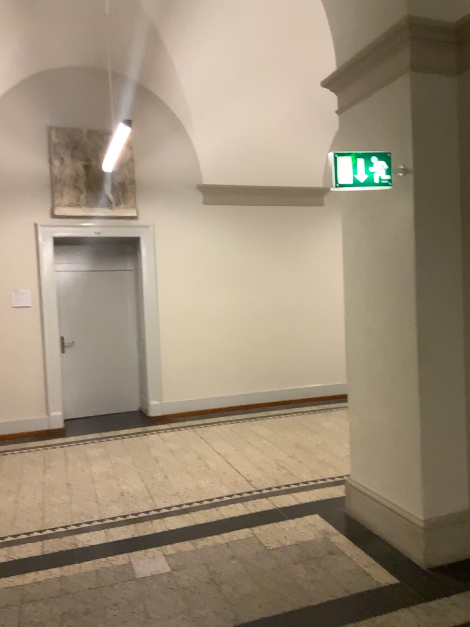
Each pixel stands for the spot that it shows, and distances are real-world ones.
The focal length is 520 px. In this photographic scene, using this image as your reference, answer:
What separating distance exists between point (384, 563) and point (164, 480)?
199 centimetres

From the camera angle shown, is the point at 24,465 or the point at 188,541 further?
the point at 24,465

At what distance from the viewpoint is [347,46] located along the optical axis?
3393 mm

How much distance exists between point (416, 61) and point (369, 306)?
1.44 meters

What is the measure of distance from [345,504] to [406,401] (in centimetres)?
117

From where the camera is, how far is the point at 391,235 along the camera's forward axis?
3.11 m

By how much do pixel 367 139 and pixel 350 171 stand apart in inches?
21.3

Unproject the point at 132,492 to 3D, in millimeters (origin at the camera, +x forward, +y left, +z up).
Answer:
(4098, 804, -1466)

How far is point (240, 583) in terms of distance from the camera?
2803 millimetres

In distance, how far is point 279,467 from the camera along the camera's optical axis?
4535 millimetres

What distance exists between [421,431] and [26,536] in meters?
2.62

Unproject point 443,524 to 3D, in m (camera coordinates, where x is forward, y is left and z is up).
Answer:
(2.96, -1.19, -1.24)

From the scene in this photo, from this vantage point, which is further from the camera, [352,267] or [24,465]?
[24,465]

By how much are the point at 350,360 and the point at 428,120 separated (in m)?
1.61

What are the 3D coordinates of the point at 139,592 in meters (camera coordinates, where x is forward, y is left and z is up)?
(2.72, 0.50, -1.50)

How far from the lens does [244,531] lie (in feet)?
11.3

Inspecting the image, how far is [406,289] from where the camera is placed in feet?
9.96

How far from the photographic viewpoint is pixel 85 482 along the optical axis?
4.30 m

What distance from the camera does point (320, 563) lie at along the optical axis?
2982mm

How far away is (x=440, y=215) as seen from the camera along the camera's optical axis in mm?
2943
